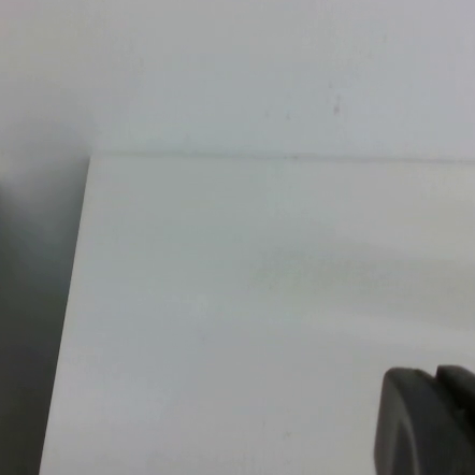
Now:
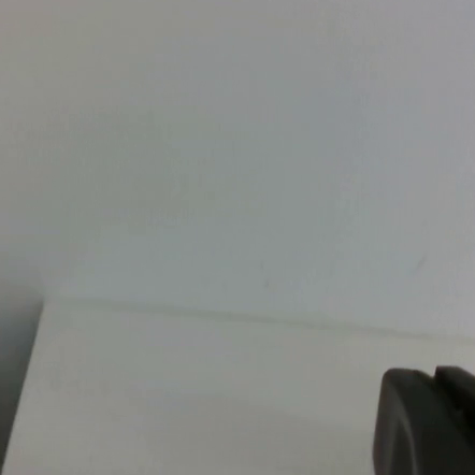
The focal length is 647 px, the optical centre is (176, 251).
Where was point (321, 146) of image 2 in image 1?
out of view
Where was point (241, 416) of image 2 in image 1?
[320, 234]
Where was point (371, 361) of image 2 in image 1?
[462, 177]
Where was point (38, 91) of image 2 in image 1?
out of view
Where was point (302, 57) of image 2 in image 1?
out of view
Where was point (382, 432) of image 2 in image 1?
on the gripper
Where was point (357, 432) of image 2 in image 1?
[455, 241]
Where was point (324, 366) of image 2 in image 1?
[409, 185]
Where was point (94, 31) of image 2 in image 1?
out of view
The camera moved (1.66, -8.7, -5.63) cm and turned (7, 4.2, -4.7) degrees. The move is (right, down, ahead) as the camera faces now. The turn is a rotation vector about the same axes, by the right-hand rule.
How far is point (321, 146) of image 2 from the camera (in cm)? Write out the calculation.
In image 1: out of view, so can't triangulate
Depth ≈ 58.5 cm
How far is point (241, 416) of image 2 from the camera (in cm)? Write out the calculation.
In image 1: (320, 234)
Lens distortion: small
With the camera's turn undone = (320, 234) rotated by (-7, -4.2, 4.7) degrees = (269, 323)
Parallax in y = 323 - 416 = -93 px
Pixels from centre = 323 - 251 = 72 px
Depth = (focal length × move down - pixels from centre × move ahead) / parallax = (647 × (-8.7) - 72 × (-5.63)) / (-93) = (-5628.9 - (-405.36)) / (-93) = -5223.54 / (-93) = 56.2 cm
